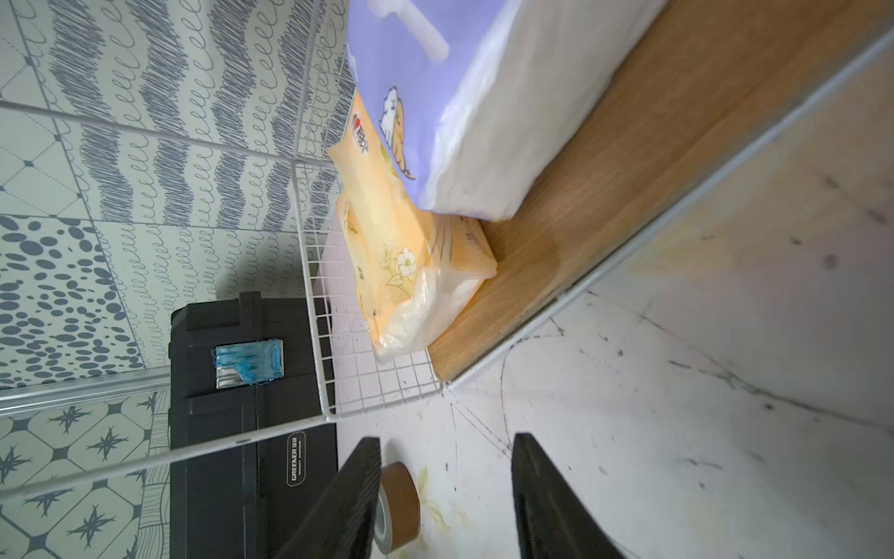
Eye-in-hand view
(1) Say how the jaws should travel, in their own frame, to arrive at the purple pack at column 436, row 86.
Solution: left 0.003m, up 0.093m, forward 0.047m
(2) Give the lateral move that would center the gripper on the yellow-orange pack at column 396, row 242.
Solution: left 0.024m
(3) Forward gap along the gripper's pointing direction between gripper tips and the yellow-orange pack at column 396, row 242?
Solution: around 0.083m
